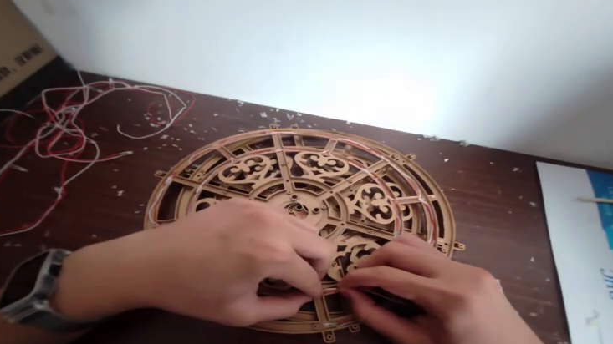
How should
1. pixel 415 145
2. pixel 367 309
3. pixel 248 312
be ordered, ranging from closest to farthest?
pixel 248 312 → pixel 367 309 → pixel 415 145

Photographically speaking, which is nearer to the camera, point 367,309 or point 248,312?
point 248,312

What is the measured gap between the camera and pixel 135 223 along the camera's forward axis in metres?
0.23

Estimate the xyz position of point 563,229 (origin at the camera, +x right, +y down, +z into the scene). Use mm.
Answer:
(257, 78, 277)

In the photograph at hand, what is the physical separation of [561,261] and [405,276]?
0.674 feet

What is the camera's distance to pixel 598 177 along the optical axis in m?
0.34

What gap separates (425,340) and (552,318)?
0.502 feet

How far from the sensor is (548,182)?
322 mm

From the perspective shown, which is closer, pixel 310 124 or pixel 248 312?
pixel 248 312

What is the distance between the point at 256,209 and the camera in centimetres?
14.7

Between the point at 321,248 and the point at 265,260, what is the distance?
0.05 metres

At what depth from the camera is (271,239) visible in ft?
0.41

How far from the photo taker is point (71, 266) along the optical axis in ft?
0.43

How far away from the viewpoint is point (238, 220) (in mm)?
139

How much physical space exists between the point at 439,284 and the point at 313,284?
0.235 feet

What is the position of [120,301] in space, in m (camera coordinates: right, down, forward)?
(-0.099, 0.088, 0.119)

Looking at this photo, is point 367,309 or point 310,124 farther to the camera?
point 310,124

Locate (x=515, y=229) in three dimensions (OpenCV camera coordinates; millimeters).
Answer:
(206, 77, 271)

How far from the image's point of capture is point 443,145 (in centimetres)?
34.8

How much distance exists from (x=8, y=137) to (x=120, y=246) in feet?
0.87

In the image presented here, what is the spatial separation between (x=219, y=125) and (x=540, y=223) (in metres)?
0.37

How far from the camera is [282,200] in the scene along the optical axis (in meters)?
0.25

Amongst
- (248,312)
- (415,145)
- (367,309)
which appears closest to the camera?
(248,312)
